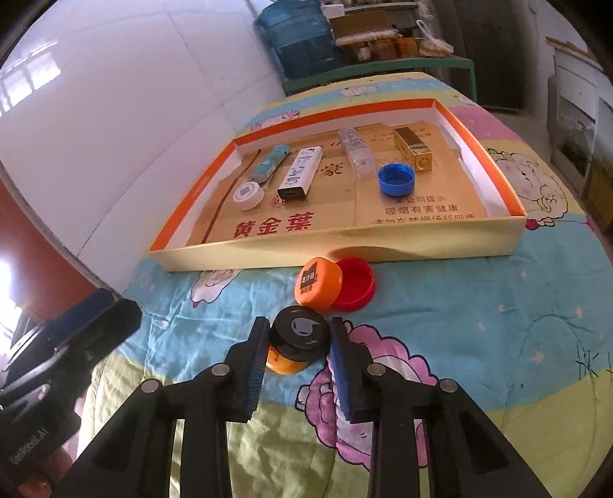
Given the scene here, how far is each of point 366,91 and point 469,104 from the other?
9.07 inches

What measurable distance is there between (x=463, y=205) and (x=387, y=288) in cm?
9.2

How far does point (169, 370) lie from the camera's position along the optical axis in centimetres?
14.0

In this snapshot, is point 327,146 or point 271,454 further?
point 327,146

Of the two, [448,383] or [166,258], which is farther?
[166,258]

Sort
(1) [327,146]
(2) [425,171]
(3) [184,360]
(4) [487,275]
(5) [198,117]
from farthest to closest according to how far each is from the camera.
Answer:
(5) [198,117] → (1) [327,146] → (2) [425,171] → (3) [184,360] → (4) [487,275]

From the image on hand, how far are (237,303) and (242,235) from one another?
0.07 meters

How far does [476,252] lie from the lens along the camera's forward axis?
118mm

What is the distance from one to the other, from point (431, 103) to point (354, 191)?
184 millimetres

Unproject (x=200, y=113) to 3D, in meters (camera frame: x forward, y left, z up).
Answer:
(0.398, 0.213, 0.280)

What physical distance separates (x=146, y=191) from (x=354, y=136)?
292mm

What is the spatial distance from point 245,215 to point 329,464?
8.32 inches

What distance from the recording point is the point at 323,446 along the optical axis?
0.09 m

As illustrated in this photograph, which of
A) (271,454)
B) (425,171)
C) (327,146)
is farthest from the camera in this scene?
(327,146)

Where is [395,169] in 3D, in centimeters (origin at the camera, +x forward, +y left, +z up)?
(18.1, -7.3, 6.6)

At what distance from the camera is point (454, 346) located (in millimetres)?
96

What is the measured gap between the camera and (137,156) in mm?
270

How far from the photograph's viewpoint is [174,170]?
34.0cm

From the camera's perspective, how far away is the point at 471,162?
16.5 cm

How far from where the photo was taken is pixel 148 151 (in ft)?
0.95

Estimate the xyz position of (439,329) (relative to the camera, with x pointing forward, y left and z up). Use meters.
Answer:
(0.105, -0.069, -0.041)

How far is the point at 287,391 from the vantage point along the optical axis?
11.0 centimetres

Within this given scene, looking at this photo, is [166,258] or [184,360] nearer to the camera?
[184,360]
